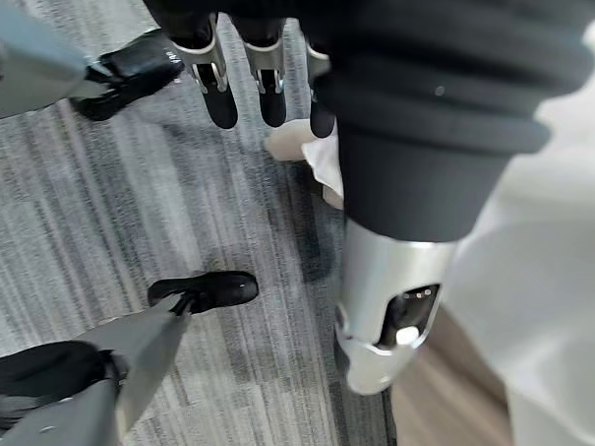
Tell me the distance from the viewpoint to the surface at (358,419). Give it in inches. Somewhere near 32.2 inches.
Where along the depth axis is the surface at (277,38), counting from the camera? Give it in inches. 5.5 inches from the camera.
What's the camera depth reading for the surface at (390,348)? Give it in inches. The surface at (390,348) sits about 3.2 inches away.
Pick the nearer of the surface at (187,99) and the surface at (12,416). The closer one is the surface at (12,416).
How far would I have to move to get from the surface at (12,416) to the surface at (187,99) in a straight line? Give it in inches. approx 20.0 inches
